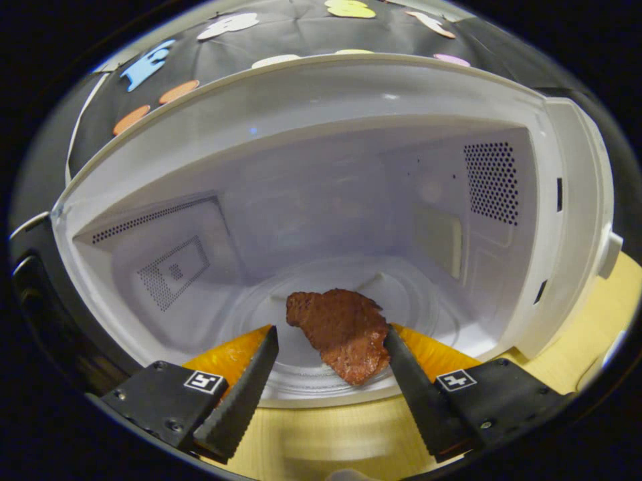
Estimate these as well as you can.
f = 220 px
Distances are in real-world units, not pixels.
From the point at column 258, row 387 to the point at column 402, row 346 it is nine centimetres.
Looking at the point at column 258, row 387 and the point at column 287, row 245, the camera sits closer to the point at column 258, row 387.
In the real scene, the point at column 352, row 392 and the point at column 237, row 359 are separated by ten centimetres, point to point.
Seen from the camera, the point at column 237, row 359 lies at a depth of nine centimetres.
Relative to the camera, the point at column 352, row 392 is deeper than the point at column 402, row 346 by two centimetres.
